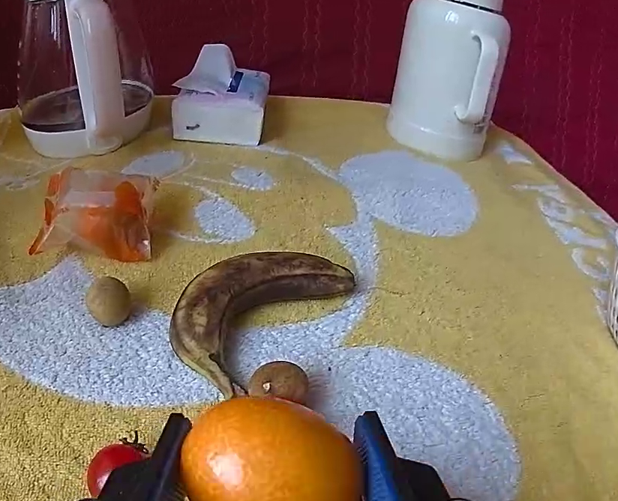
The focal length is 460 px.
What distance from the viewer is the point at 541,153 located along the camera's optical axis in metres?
0.969

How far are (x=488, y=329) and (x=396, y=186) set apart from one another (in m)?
0.175

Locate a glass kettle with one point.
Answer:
(83, 60)

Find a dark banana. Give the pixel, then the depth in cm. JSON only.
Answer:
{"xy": [248, 292], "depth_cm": 25.6}

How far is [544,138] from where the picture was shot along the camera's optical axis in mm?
958

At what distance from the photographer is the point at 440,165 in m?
0.479

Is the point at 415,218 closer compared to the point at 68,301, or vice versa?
the point at 68,301

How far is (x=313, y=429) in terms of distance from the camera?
0.095 m

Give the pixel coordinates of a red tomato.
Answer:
(110, 461)

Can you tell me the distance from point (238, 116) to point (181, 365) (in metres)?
0.292

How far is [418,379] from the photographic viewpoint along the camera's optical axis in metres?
0.242

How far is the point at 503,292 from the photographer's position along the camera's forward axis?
315mm

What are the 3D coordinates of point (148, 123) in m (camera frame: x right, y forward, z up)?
(-0.173, 0.475, 0.144)

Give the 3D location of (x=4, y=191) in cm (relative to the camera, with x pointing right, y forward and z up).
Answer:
(-26.1, 33.7, 5.9)

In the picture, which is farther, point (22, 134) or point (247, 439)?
point (22, 134)

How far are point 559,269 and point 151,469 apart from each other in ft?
1.200

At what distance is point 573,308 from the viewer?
31.2 centimetres

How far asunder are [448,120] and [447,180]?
0.297 feet

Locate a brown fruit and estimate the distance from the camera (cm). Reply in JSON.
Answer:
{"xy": [278, 382], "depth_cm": 20.3}

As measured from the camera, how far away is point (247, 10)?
2.612 ft

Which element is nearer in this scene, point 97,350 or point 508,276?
point 97,350
